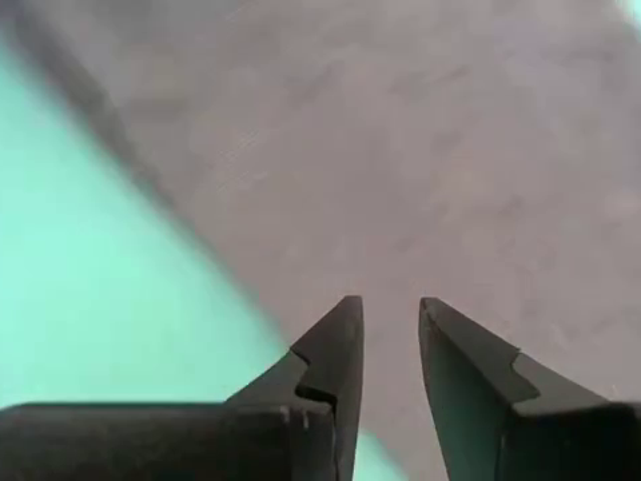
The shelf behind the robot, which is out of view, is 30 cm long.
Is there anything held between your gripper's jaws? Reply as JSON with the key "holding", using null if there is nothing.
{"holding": null}
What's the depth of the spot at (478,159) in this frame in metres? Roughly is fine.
0.23 m.
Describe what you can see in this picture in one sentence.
Two dark gripper jaws are open in front of a blurry, mottled greyish-brown surface, with a smooth mint-green area at the lower left and a bit more of it in the top right corner.
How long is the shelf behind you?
The shelf behind me is 30 cm long.
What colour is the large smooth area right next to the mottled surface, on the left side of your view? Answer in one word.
Green
